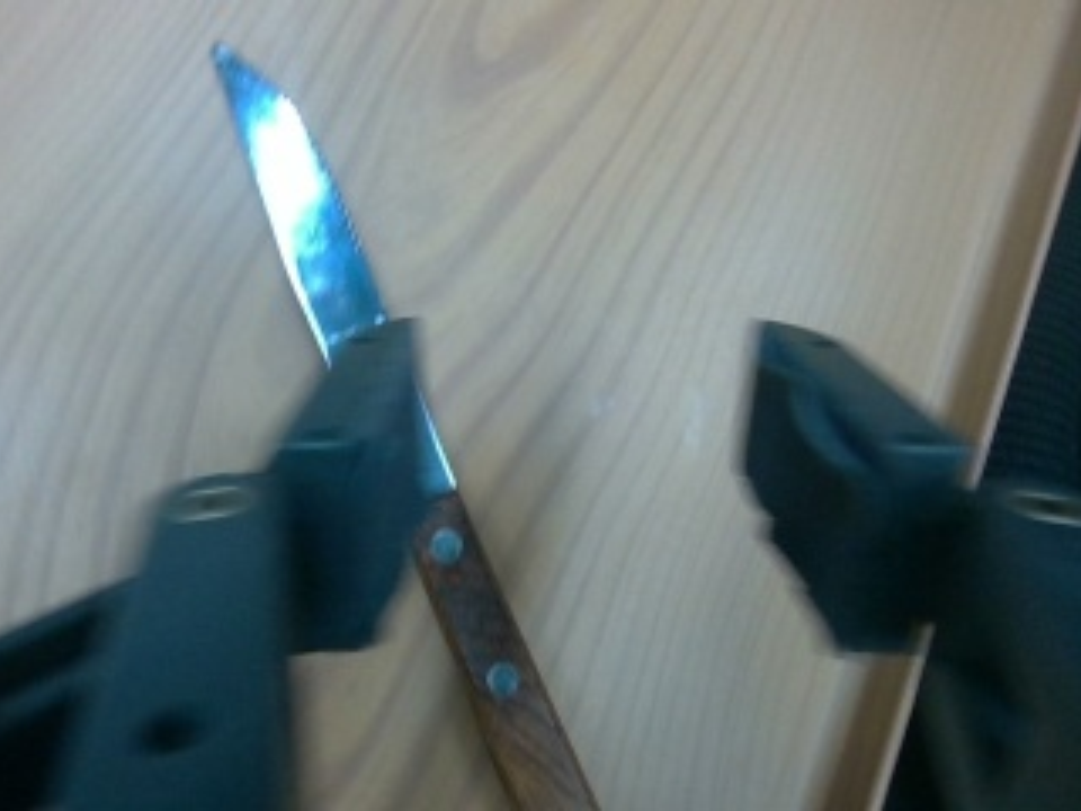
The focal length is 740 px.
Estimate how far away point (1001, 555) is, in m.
0.067
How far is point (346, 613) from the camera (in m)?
0.080
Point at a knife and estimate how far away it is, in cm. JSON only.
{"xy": [322, 258], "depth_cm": 15.6}
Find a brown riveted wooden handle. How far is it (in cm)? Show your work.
Pixel: (532, 751)
Opposite edges: (465, 676), (524, 650)
Apparent span = sqrt((524 - 465)^2 + (676 - 650)^2) = 64 px
Actual span: about 1.3 cm
Depth = focal length * actual span / apparent span = 740 * 1.3 / 64 = 15.0 cm
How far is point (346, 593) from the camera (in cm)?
7.9
